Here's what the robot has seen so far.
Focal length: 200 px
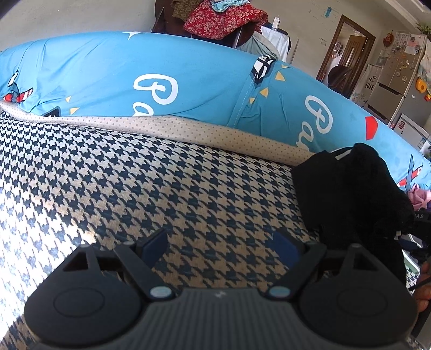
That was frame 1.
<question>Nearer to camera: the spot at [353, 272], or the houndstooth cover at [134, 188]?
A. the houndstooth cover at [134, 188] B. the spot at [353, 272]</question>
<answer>B</answer>
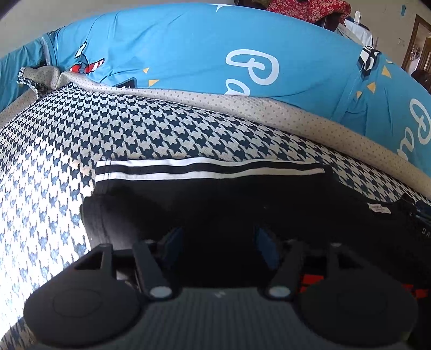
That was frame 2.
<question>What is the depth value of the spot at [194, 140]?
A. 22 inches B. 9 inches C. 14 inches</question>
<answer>B</answer>
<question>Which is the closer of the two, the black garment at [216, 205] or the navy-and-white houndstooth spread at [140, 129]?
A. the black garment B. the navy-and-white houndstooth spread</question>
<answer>A</answer>
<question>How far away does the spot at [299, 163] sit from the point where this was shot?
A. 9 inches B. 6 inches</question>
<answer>A</answer>
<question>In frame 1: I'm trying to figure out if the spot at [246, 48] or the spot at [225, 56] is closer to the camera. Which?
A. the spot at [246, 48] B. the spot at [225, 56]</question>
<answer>B</answer>
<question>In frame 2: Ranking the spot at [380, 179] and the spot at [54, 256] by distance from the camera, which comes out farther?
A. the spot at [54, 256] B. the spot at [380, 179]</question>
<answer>B</answer>
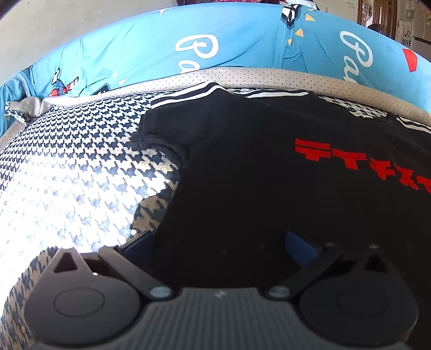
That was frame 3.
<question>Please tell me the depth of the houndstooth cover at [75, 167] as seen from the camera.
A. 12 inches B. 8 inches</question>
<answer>B</answer>
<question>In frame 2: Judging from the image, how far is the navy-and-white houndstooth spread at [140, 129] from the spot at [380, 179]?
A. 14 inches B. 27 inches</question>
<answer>A</answer>
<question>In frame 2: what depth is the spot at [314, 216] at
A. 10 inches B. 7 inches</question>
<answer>B</answer>
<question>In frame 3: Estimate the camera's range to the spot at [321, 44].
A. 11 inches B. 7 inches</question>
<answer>A</answer>
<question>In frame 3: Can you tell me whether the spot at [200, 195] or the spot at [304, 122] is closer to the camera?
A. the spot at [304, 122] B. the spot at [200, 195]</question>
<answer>B</answer>
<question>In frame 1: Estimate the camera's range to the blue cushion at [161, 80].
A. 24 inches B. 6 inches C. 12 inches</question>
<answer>C</answer>
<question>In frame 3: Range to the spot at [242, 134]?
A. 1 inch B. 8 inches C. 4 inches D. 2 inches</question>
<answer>B</answer>
